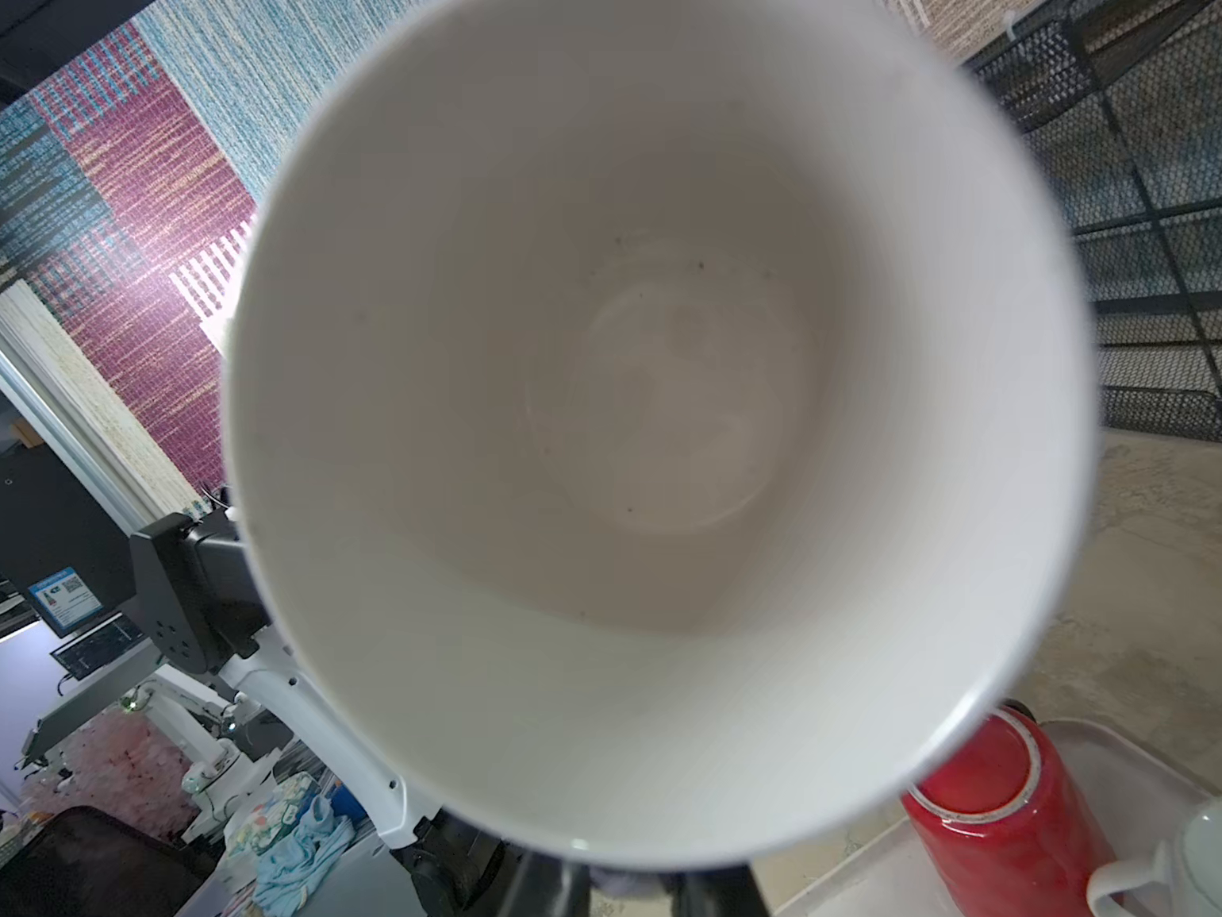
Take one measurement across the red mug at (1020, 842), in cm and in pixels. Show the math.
Physical size ≈ 8.2 cm
Edge pixels: (946, 884), (1087, 805)
Size in the image = √((1087 - 946)² + (884 - 805)²) = 162 px
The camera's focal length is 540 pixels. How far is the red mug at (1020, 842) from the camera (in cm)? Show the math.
Distance from the camera = focal length × physical size / size in the image = 540 × 8.2 / 162 = 27.3 cm
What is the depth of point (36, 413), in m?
0.639
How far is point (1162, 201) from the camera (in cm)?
45.0
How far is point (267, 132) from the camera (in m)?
0.635
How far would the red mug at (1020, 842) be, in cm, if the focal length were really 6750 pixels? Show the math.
Distance from the camera = focal length × physical size / size in the image = 6750 × 8.2 / 162 = 341.7 cm
